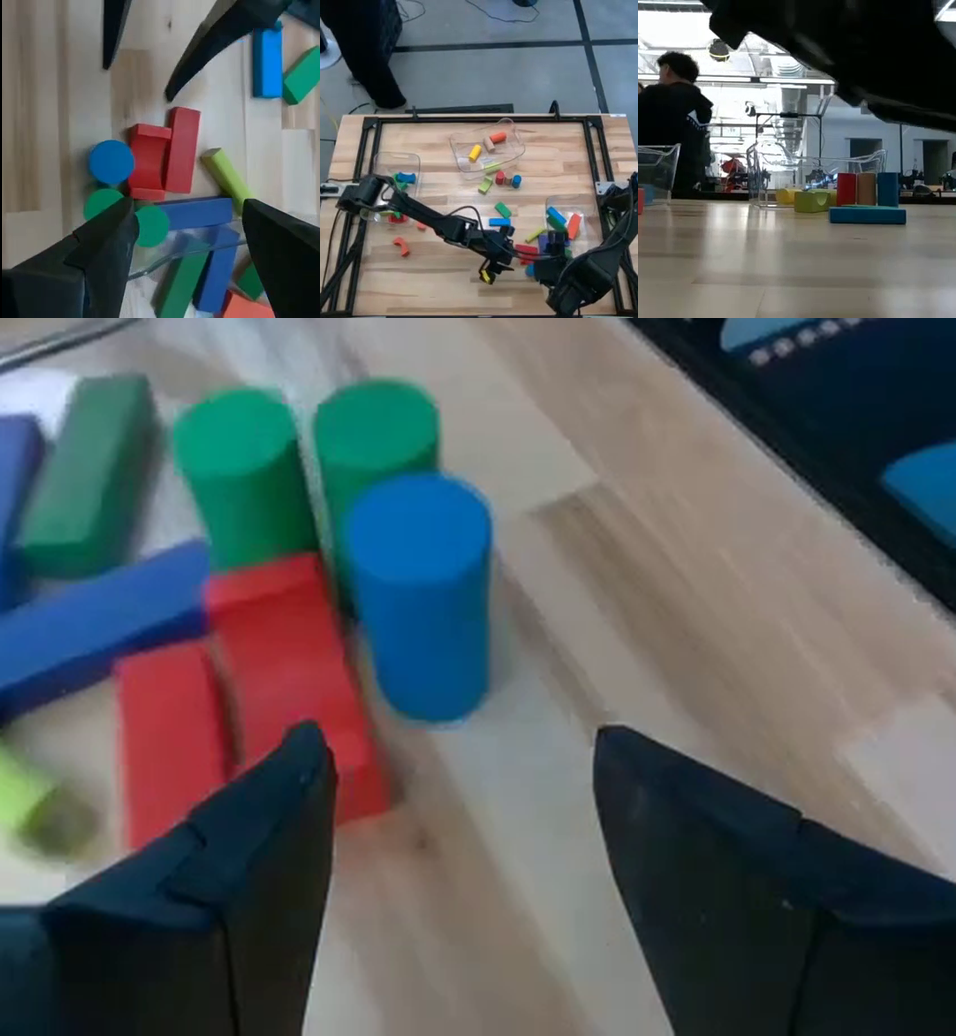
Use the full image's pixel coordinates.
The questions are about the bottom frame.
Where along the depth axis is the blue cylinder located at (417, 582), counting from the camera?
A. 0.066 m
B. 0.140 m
B. 0.140 m
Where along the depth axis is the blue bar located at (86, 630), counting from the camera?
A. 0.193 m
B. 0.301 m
A. 0.193 m
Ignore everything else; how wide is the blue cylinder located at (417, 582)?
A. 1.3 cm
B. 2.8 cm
B. 2.8 cm
